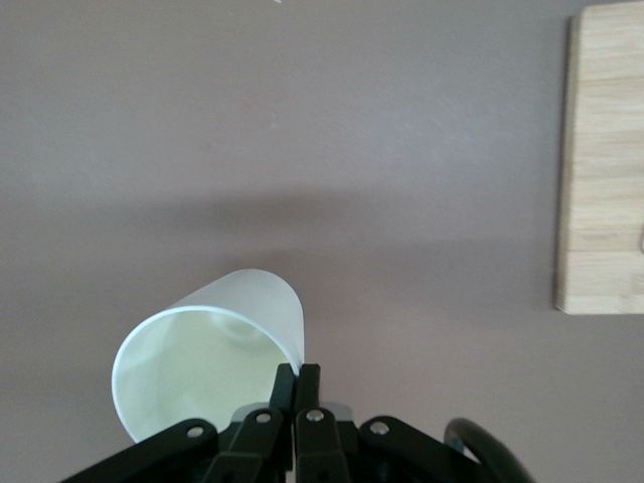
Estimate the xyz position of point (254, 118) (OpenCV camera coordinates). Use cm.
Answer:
(-6.0, -10.7, 33.2)

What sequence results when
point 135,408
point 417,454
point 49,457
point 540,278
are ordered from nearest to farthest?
point 417,454 < point 135,408 < point 540,278 < point 49,457

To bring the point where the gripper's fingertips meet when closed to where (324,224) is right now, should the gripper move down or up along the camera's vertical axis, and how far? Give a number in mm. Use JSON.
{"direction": "up", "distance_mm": 76}

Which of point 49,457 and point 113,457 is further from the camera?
point 49,457

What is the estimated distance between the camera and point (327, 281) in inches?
13.96

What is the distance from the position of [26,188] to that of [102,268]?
0.10 meters

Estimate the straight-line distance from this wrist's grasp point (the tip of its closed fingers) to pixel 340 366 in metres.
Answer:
0.21

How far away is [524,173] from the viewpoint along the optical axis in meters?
0.32

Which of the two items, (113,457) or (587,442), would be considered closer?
(113,457)

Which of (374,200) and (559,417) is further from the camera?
(559,417)

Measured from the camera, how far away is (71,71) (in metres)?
0.34

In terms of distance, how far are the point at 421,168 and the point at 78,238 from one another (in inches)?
12.69

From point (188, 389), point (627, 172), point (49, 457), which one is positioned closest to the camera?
point (188, 389)

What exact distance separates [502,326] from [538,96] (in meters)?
0.20

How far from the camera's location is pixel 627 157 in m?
0.30

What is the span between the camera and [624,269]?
315 mm

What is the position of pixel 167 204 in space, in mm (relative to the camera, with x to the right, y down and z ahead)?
(-143, -35, 353)

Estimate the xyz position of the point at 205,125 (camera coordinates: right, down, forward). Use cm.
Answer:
(-10.3, -10.2, 33.7)

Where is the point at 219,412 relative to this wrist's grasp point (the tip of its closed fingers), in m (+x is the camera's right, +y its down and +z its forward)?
(-0.042, 0.025, 0.031)

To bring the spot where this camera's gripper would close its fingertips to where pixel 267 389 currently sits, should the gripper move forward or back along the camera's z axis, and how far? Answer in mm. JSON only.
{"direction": "forward", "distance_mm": 51}

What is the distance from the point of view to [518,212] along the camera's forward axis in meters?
0.33

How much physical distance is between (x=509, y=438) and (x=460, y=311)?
13.8cm

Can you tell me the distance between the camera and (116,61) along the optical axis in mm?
333

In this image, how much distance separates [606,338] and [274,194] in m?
0.32

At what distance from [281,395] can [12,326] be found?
0.40 metres

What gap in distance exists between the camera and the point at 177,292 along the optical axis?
1.210 ft

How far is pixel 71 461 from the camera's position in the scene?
41.6 centimetres
